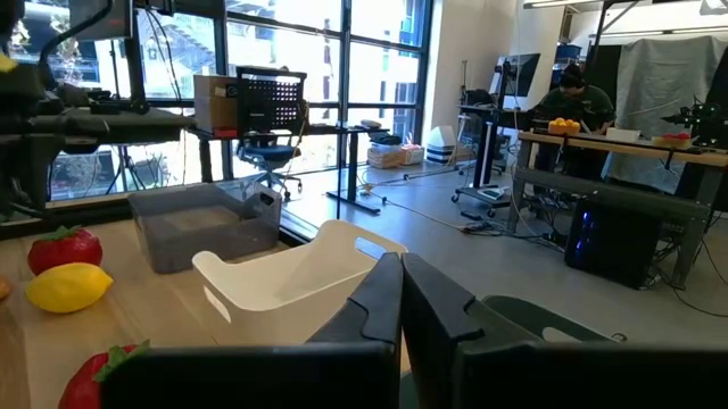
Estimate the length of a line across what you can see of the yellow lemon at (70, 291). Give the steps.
Actual size ≈ 4.9 cm
Edge pixels: (63, 265), (75, 310)
Apparent size = sqrt((75 - 63)^2 + (310 - 265)^2) = 47 px
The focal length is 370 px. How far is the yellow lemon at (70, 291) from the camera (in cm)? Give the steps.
Depth = focal length * actual size / apparent size = 370 * 4.9 / 47 = 38.6 cm
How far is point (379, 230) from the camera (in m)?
3.065
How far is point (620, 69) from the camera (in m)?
2.985
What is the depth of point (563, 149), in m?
2.805
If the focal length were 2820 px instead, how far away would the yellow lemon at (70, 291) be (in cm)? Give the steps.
Depth = focal length * actual size / apparent size = 2820 * 4.9 / 47 = 294.0 cm
